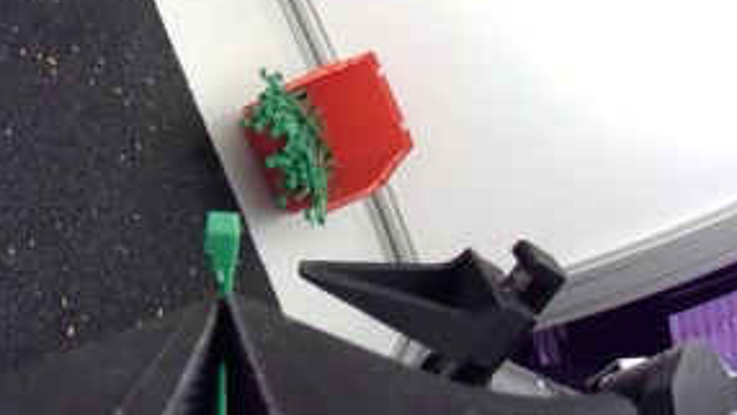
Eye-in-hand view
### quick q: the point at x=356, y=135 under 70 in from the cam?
yes

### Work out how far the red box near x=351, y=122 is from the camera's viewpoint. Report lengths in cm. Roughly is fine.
about 79 cm

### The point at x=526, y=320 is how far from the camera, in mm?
about 242 mm

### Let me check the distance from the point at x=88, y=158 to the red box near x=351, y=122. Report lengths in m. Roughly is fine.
about 0.44 m

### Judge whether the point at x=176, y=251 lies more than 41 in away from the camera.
no

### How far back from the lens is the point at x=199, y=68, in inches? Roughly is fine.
about 24 in

